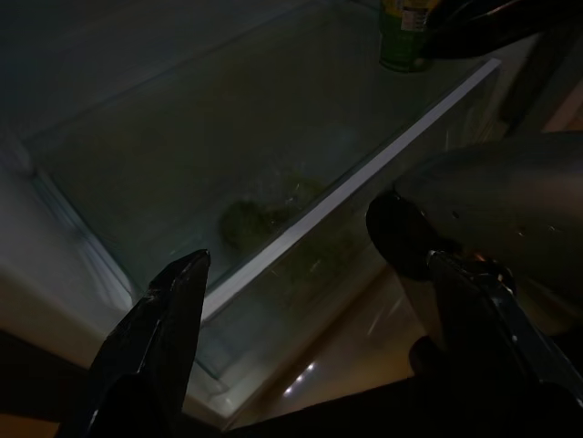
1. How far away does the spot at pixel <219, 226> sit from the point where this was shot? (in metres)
Close to 0.470m.
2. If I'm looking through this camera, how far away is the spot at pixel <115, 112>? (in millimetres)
Depth: 376mm.
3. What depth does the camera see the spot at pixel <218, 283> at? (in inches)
The spot at pixel <218, 283> sits about 10.0in away.
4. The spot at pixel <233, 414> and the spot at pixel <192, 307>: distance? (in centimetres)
Roughly 38.7cm in a straight line.
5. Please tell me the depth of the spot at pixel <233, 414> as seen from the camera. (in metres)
Roughly 0.419m.
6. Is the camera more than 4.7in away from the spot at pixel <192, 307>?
no
